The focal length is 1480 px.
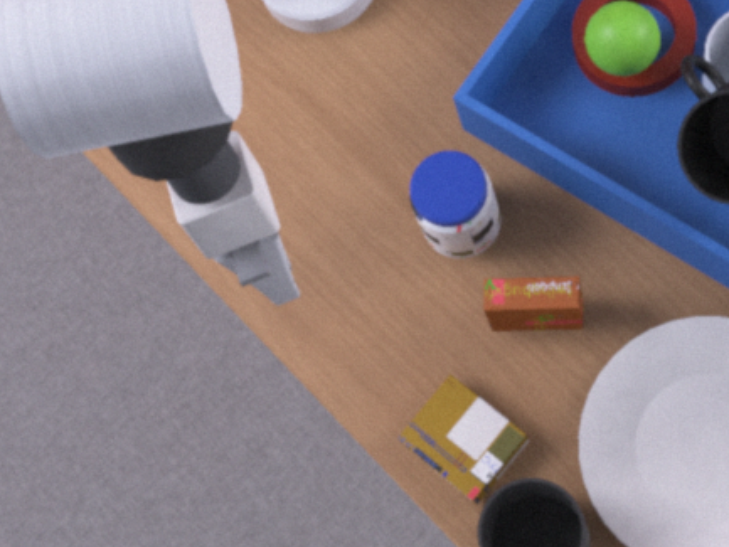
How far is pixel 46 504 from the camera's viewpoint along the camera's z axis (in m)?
2.018

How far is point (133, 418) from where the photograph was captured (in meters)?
2.030

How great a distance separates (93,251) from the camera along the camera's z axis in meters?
2.111

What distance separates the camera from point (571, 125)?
52.94 inches

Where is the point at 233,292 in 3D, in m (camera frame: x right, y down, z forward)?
(-0.119, 0.017, 1.363)

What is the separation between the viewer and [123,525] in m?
1.990

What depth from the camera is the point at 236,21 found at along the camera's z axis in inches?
56.76

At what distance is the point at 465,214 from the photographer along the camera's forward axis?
1237mm

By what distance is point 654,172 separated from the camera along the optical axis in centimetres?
131.7

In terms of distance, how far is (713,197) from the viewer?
1153mm

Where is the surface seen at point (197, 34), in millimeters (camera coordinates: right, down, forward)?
(-76, -110, 685)

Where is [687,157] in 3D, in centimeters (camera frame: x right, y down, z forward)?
(25.8, -9.3, 117.1)
